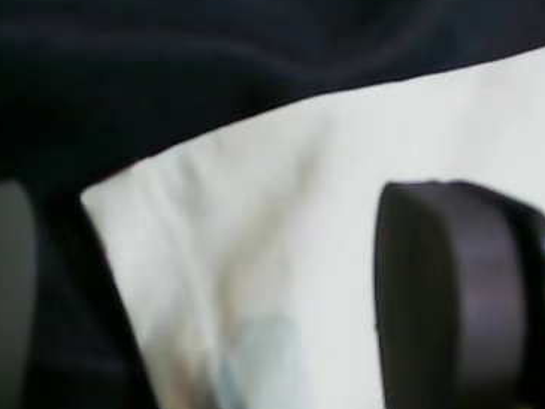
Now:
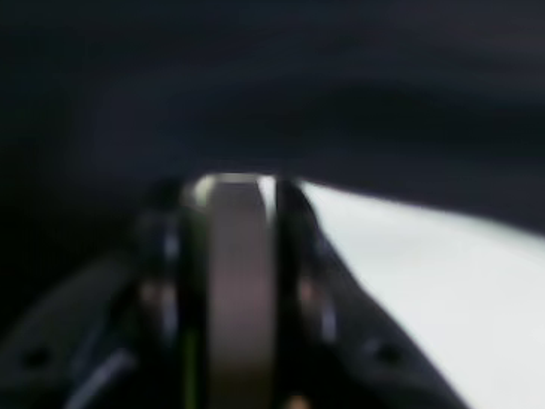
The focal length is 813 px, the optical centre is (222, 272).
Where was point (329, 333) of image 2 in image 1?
on the gripper
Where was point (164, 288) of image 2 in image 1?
on the gripper
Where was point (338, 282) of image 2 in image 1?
on the gripper
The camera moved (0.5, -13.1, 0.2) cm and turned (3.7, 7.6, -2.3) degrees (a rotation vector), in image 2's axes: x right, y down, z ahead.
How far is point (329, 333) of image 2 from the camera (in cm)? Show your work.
Same point in image 1: it moves with the camera, so can't triangulate
Estimated depth ~ 8.8 cm
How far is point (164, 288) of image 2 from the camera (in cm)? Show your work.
Same point in image 1: it moves with the camera, so can't triangulate
Estimated depth ~ 9.8 cm
